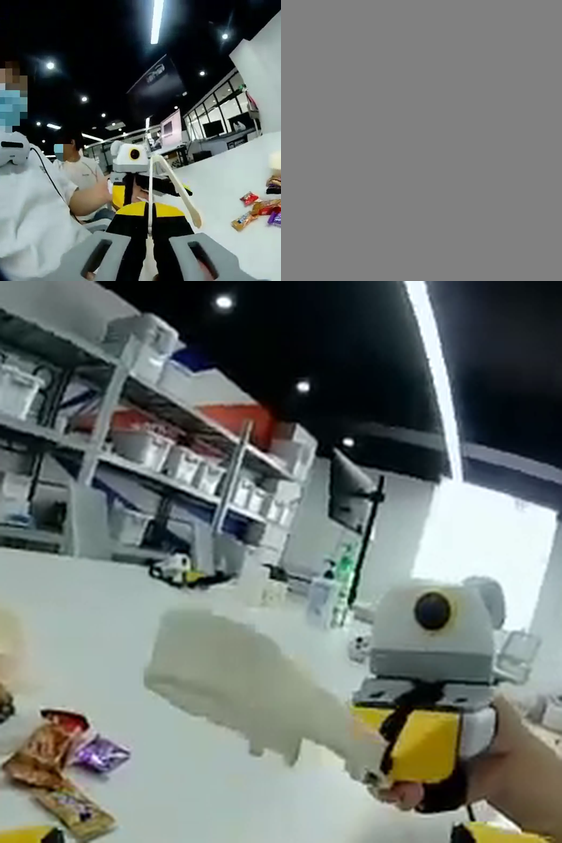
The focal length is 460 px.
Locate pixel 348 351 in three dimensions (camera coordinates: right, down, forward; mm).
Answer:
(607, -1892, 3695)

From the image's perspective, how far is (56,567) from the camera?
99.8cm

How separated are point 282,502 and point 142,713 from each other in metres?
4.426

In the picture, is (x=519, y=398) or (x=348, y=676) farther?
(x=519, y=398)

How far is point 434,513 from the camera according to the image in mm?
5494

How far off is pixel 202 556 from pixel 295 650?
5.591ft

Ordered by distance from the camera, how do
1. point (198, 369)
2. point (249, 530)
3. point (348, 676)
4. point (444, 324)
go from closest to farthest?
1. point (348, 676)
2. point (444, 324)
3. point (198, 369)
4. point (249, 530)

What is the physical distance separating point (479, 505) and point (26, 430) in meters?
5.043

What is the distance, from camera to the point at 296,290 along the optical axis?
294.3 centimetres

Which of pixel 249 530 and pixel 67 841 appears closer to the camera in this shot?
pixel 67 841

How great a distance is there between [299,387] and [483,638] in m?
4.726

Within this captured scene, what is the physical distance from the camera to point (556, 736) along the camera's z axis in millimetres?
3861

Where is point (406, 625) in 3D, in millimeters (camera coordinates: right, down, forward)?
(75, 36, 261)

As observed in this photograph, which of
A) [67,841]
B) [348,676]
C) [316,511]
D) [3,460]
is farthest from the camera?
[316,511]

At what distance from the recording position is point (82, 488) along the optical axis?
1.814 metres

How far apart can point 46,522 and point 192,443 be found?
5.290 ft

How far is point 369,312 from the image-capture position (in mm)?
2978

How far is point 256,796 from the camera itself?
27.0cm

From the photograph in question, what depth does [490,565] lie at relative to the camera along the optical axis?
5.128 m

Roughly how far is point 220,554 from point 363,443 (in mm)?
2755

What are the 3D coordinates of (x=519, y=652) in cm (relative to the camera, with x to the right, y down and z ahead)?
(253.0, 86.9, 422.6)

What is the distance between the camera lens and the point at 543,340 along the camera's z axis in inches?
99.24
